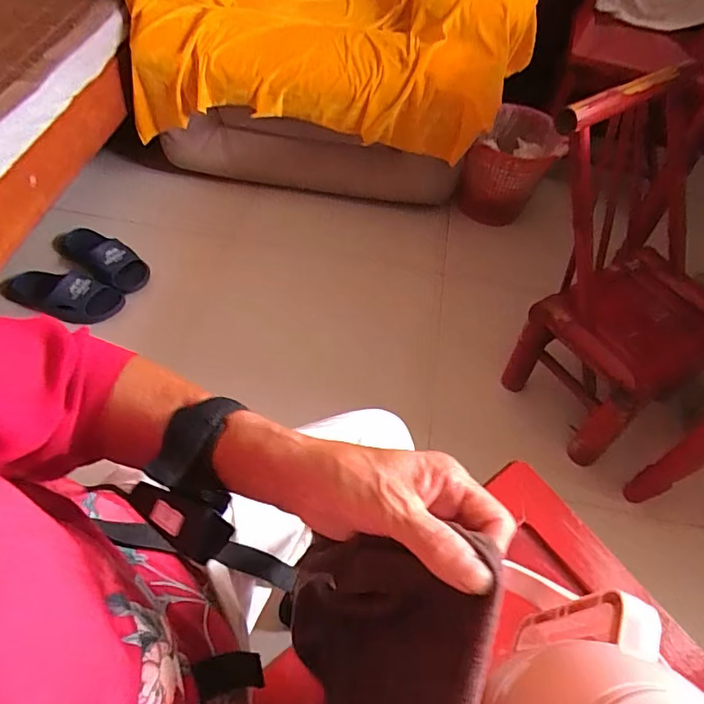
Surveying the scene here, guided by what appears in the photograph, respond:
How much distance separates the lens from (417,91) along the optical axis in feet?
4.276

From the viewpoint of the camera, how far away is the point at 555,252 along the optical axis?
153.7cm

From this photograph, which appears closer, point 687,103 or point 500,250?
point 687,103

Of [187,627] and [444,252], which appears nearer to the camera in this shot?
[187,627]

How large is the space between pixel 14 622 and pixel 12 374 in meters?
0.148

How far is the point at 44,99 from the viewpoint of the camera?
114.6 centimetres

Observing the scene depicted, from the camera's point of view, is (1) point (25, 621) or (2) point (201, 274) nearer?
(1) point (25, 621)

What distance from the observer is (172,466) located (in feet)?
1.009

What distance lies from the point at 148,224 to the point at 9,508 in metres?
1.506

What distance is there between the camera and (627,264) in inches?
45.54

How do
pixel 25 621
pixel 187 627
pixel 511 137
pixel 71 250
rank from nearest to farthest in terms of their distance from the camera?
pixel 25 621
pixel 187 627
pixel 71 250
pixel 511 137

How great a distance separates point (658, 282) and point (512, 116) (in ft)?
2.370

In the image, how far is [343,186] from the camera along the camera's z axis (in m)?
1.598

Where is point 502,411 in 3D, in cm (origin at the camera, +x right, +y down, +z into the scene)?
(38.4, 15.2, 130.3)

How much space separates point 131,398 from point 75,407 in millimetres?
36

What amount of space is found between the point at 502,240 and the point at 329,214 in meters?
0.549

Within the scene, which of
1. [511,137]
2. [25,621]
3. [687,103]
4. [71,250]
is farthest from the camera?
[511,137]

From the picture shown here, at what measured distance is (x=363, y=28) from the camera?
138.2 centimetres

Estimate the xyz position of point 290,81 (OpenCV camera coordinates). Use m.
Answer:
(-0.158, -0.693, 1.311)

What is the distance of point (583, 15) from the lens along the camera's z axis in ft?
5.485

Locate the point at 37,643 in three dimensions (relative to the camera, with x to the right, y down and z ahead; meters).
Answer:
(-0.126, 0.117, 0.206)

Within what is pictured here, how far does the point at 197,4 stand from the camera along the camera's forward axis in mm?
1352

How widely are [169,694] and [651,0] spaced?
6.766 feet
